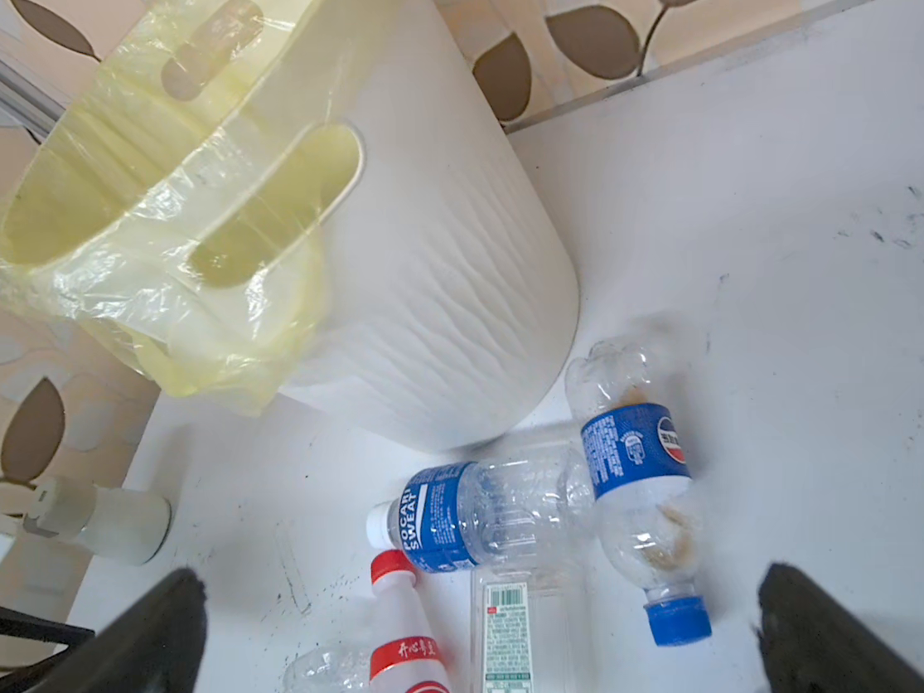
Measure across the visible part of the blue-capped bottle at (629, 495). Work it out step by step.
Real size: about 5.4 cm
Edges: (595, 503), (692, 482)
Apparent size = sqrt((692 - 595)^2 + (503 - 482)^2) = 99 px
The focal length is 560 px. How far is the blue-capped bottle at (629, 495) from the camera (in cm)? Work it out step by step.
Distance = focal length * real size / apparent size = 560 * 5.4 / 99 = 30.5 cm
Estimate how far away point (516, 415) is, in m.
0.418
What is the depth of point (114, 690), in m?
0.078
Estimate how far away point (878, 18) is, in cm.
44.0
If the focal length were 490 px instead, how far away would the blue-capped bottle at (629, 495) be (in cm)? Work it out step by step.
Distance = focal length * real size / apparent size = 490 * 5.4 / 99 = 26.7 cm
